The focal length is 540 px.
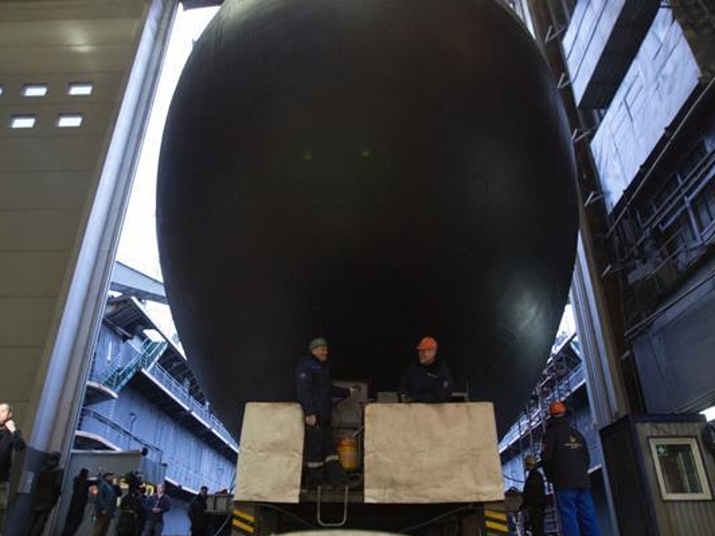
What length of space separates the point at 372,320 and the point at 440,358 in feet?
1.49

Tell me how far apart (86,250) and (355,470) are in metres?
9.67

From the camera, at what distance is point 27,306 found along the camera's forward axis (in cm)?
1031

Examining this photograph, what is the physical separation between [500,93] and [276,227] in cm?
148

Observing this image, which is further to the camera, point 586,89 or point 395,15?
point 586,89

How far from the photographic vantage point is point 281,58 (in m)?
2.96

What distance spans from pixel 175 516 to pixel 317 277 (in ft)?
72.1

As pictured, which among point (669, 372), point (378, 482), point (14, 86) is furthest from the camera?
point (14, 86)

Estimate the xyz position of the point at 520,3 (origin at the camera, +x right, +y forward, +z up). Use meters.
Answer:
(4.48, 14.87, 7.26)

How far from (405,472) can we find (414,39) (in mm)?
2290

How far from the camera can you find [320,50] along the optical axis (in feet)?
9.52

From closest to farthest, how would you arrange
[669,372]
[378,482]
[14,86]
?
[378,482] → [669,372] → [14,86]

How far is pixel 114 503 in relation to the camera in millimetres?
8738

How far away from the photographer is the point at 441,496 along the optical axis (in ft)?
9.04

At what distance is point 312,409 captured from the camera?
9.43 feet

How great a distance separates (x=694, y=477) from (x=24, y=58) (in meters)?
16.5

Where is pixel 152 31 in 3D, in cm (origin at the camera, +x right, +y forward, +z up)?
(-546, 1443, 630)

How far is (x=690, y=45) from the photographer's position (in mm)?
10340

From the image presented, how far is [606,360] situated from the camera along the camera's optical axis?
10.4 m

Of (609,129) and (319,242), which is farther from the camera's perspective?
(609,129)

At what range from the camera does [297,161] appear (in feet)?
9.53

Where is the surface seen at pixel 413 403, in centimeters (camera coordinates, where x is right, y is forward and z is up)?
(30, 285, -72)
